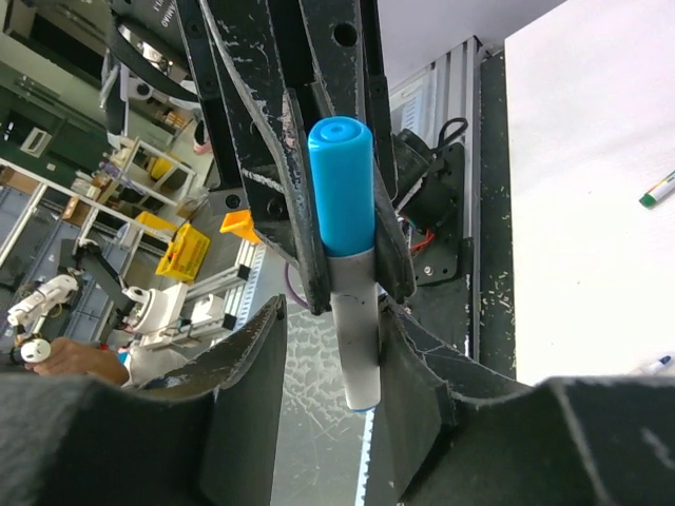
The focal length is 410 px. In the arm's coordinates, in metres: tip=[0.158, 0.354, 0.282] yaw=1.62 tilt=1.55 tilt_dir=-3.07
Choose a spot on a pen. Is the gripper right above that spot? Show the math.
Pen: at (664, 187)
Spot straight below the gripper: (589, 432)
Offset right in the picture ≈ 0.122 m
Offset up in the picture ≈ 0.167 m
Picture right, in the arm's axes = (cos(yaw), sin(yaw)) = (cos(1.62), sin(1.62)) = (-0.049, 0.999)
Picture up, in the arm's axes = (-sin(yaw), cos(yaw)) = (-0.999, -0.049)
Move = offset right · picture right + offset up · picture up = 0.122 · (-0.049, 0.999) + 0.167 · (-0.999, -0.049) = (-0.173, 0.114) m
New position = tip + move = (0.158, 0.354) + (-0.173, 0.114) = (-0.015, 0.468) m
Distance to move = √((-0.173)² + 0.114²) = 0.207 m
Lined up (within 0.02 m)? 0.207 ≥ 0.02, so no
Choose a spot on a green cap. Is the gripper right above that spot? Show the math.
Green cap: at (648, 200)
Spot straight below the gripper: (589, 432)
Offset right in the picture ≈ 0.108 m
Offset up in the picture ≈ 0.162 m
Picture right, in the arm's axes = (cos(yaw), sin(yaw)) = (cos(1.62), sin(1.62)) = (-0.049, 0.999)
Picture up, in the arm's axes = (-sin(yaw), cos(yaw)) = (-0.999, -0.049)
Move = offset right · picture right + offset up · picture up = 0.108 · (-0.049, 0.999) + 0.162 · (-0.999, -0.049) = (-0.167, 0.100) m
New position = tip + move = (0.158, 0.354) + (-0.167, 0.100) = (-0.009, 0.454) m
Distance to move = √((-0.167)² + 0.100²) = 0.195 m
Lined up (within 0.02 m)? 0.195 ≥ 0.02, so no
